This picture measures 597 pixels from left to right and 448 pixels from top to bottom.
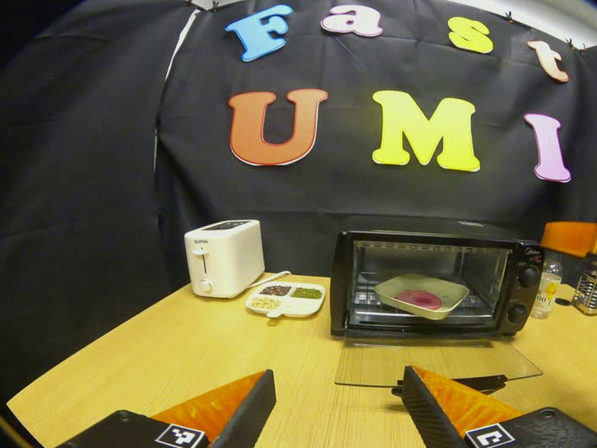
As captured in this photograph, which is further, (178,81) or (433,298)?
(178,81)

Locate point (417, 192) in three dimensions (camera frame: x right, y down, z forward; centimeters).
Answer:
(32.9, -10.9, 70.9)

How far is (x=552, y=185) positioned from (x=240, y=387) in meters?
0.991

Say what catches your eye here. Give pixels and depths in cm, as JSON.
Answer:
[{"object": "black electric oven", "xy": [432, 284], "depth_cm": 44.2}, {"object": "white toaster", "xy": [223, 258], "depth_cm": 53.3}, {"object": "divided white tray", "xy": [286, 298], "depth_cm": 51.5}]

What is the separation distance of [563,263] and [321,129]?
3.075 ft

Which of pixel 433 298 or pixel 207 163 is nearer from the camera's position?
pixel 433 298

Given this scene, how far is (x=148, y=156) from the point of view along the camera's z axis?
73.2cm

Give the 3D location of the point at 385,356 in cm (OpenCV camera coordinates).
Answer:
(11.8, 20.9, 32.3)

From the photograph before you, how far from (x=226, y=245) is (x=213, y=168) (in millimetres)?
368

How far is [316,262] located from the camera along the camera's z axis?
30.73 inches

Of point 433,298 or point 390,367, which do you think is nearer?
point 390,367

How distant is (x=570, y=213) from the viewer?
559 mm

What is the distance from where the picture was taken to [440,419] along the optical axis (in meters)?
0.066

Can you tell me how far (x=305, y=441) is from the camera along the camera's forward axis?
7.04 inches

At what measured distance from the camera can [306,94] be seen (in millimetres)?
755

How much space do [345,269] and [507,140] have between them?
729 mm

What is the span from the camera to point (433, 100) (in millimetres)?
672

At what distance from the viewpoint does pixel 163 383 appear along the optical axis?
0.263 m
